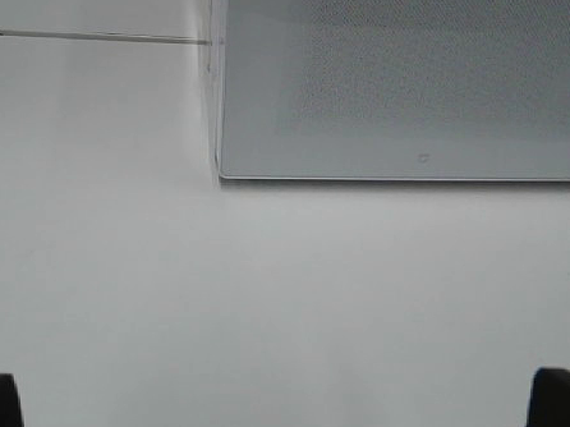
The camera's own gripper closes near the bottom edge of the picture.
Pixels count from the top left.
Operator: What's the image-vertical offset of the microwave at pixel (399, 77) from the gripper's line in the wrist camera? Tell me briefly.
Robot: It's 0.030 meters up.
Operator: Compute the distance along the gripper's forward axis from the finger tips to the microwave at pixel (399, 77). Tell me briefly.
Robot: Approximately 0.363 meters.
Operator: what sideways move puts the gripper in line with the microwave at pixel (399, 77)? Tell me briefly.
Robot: Estimate: 0.091 meters right.
